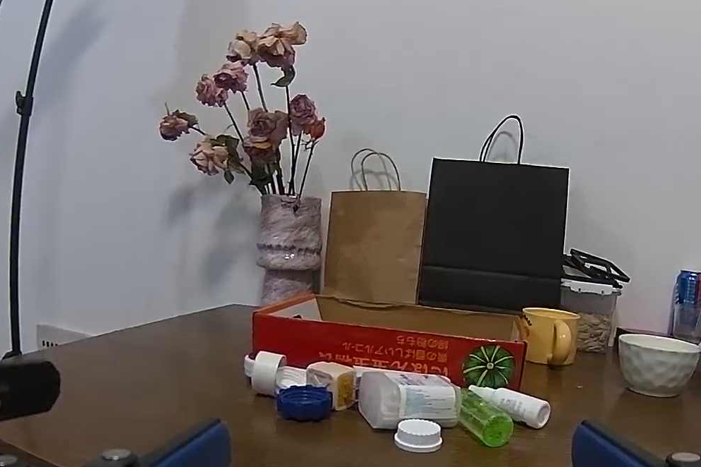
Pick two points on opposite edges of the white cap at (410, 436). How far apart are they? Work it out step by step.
True span ~ 4.1 cm
Edges: (393, 436), (441, 436)
Span in pixels = 441 - 393 = 48 px
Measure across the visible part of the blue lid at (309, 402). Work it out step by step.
True span ~ 5.4 cm
Edges: (276, 405), (332, 401)
Span in pixels = sqrt((332 - 276)**2 + (405 - 401)**2) = 56 px
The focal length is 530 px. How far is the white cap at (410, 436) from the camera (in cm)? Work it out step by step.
Depth = focal length * true span / span in pixels = 530 * 4.1 / 48 = 45.3 cm
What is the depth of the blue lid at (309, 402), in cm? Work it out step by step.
Depth = focal length * true span / span in pixels = 530 * 5.4 / 56 = 51.1 cm
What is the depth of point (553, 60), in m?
0.966
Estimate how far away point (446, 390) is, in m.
0.489
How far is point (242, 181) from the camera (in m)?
1.146
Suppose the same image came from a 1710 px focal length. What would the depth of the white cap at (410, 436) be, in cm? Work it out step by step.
Depth = focal length * true span / span in pixels = 1710 * 4.1 / 48 = 146.1 cm
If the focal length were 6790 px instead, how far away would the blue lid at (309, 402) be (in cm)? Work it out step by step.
Depth = focal length * true span / span in pixels = 6790 * 5.4 / 56 = 654.8 cm
